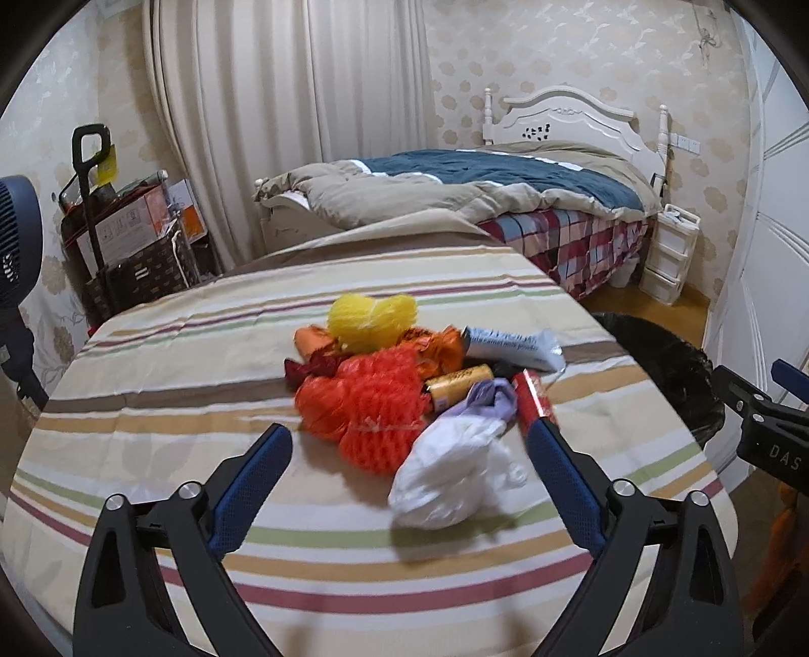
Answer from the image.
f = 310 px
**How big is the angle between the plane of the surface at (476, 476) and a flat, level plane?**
approx. 55 deg

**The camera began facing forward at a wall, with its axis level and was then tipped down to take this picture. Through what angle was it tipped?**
approx. 37 deg

